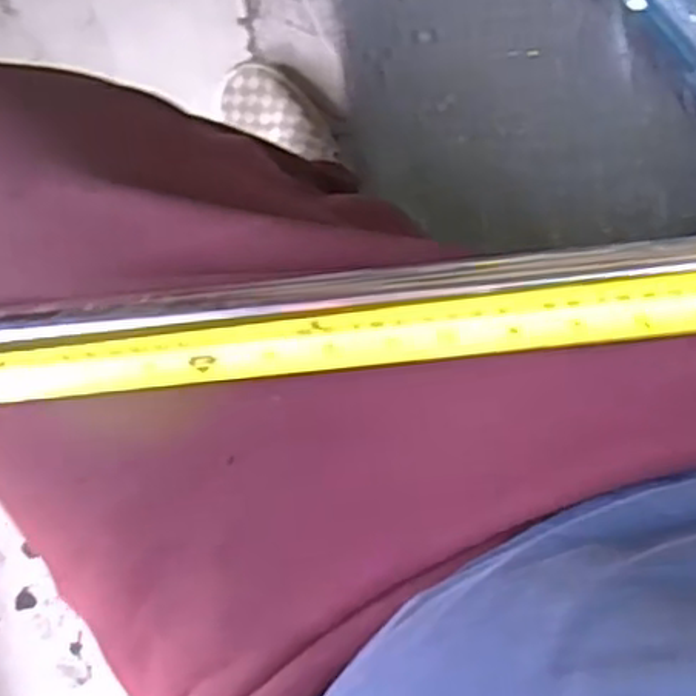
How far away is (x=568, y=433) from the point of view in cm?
36.0

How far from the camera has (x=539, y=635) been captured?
285 mm

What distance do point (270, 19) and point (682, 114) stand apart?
528mm

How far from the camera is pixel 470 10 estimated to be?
1.756 feet

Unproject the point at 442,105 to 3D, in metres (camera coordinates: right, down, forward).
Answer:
(0.060, -0.148, 0.541)

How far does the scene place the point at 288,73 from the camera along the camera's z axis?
93.4 cm

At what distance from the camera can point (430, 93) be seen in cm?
54.1

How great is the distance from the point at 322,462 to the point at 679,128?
1.056 feet

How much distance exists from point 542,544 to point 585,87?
321 millimetres

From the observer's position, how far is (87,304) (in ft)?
1.302

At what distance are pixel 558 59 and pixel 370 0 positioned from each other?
0.119m

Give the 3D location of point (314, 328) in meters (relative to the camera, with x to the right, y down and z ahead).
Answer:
(-0.012, -0.008, 0.370)

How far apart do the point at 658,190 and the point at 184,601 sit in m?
0.361

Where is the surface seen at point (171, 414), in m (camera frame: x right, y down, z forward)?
(-0.072, 0.028, 0.393)

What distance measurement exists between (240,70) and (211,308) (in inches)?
23.08

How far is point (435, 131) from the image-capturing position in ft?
1.782

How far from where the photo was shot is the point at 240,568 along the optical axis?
0.394 metres

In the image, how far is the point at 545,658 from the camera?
277 millimetres
